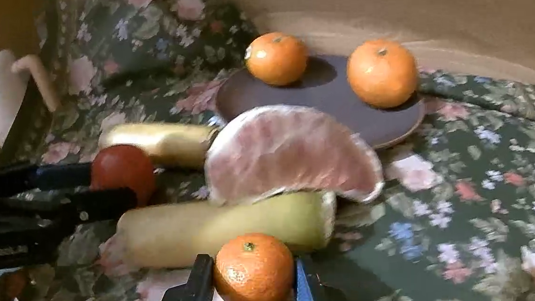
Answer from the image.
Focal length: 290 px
Before I do anything, I need to know how wide the peeled pink citrus segment is. Use mm. Leave out the unit.
43

Determine whether the peeled pink citrus segment or the red fruit near (x=118, y=167) is closer to the camera.
peeled pink citrus segment

So how far is the red fruit near (x=118, y=167) from the dark plate near (x=324, y=87)? Use mm. Leave out the unit.
218

What is the distance between the camera and the dark plate? Use mm. Leave out the unit.
286

